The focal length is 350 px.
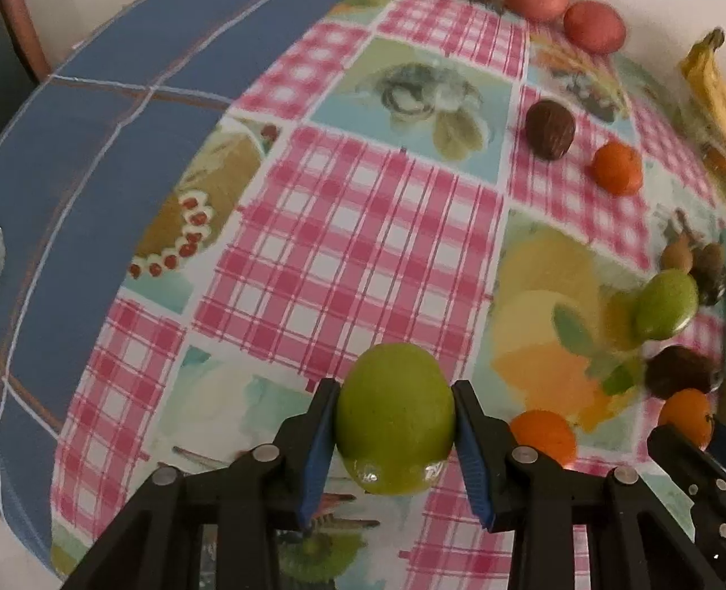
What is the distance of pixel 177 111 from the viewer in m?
0.177

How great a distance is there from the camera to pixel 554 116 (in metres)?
0.170

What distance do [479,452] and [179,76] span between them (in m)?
0.277

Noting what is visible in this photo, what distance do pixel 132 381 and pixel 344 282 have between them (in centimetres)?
11.0

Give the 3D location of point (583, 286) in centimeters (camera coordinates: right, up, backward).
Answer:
(12.1, 0.5, -16.5)

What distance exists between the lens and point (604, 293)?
16.5cm

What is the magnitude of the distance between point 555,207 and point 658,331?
0.318 ft

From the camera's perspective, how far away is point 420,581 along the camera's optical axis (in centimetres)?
11.0

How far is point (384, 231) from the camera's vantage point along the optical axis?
16.3cm

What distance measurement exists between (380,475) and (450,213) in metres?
0.128

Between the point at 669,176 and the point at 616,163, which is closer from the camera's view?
the point at 616,163

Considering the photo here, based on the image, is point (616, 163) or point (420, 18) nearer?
point (616, 163)

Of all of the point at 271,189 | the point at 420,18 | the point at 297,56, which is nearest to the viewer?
the point at 271,189

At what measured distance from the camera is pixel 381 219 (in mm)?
165

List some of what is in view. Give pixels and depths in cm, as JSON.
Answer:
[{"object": "green fruit", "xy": [395, 416], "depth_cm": 9.2}]

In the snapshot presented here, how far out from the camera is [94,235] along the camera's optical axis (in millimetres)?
149

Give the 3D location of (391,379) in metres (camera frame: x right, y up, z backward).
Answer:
(0.008, -0.024, -0.099)

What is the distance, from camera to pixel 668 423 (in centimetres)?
10.8
